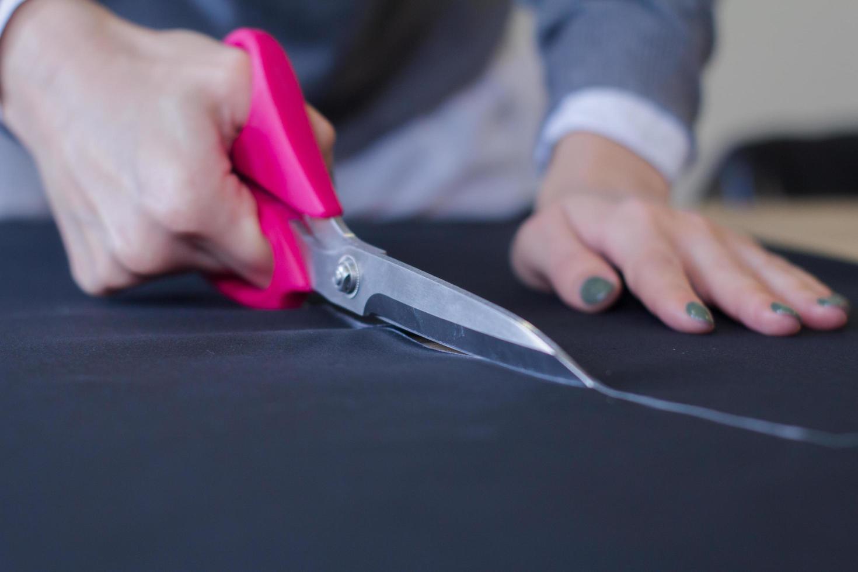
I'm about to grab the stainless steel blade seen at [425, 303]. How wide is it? About 2 cm
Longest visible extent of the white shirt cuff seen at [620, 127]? About 8 cm
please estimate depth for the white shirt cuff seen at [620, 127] About 64 cm
